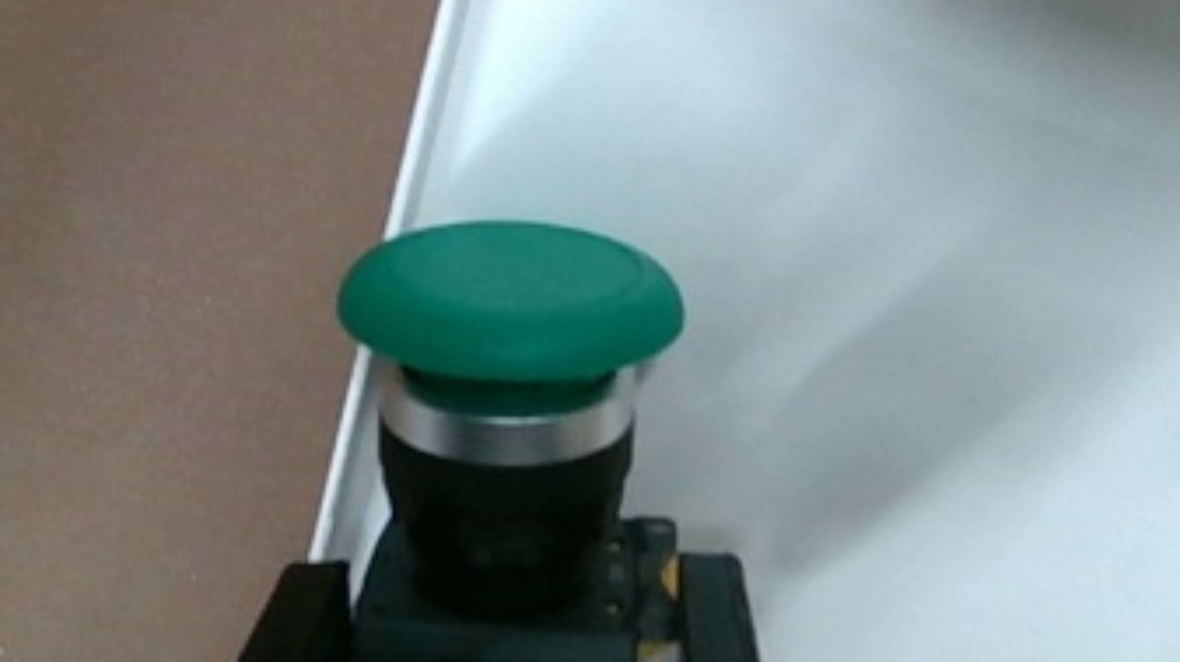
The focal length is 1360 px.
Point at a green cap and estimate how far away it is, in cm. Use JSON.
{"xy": [484, 306], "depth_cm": 14.7}
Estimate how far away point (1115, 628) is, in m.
0.190
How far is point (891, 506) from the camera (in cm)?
19.3
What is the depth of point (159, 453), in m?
0.273
